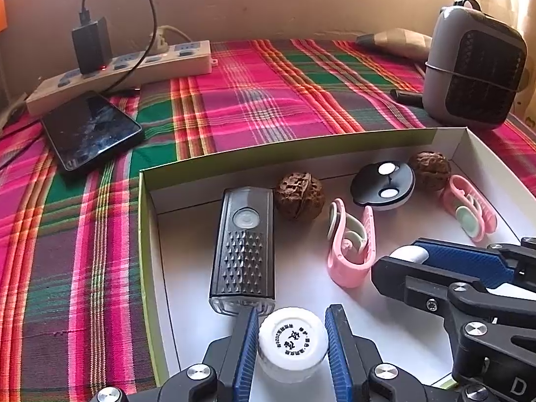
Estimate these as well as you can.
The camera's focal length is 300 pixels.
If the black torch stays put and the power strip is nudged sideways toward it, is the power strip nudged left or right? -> right
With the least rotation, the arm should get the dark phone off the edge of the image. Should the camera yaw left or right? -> right
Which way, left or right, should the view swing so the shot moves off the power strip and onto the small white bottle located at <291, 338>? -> right
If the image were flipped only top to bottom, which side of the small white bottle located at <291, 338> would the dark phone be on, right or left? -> left
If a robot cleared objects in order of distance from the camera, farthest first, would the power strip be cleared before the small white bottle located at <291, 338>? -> yes
